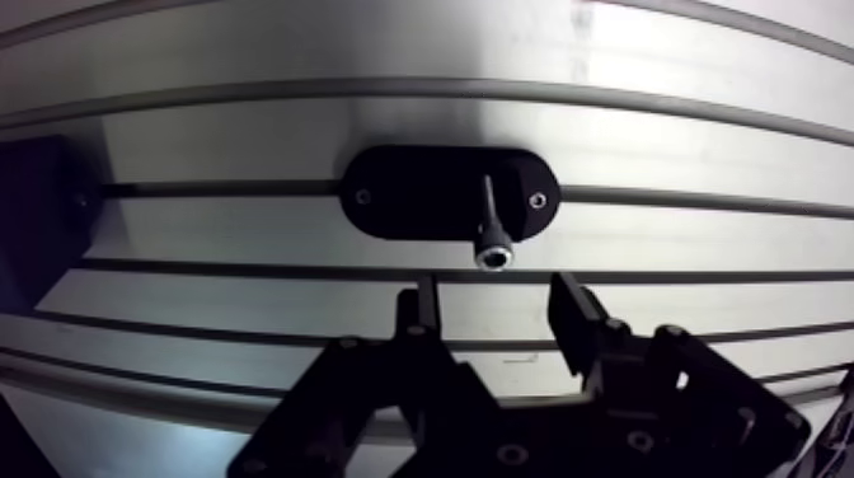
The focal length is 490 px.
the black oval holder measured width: 4.4 cm
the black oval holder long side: 10.6 cm
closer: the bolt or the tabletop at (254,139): The bolt
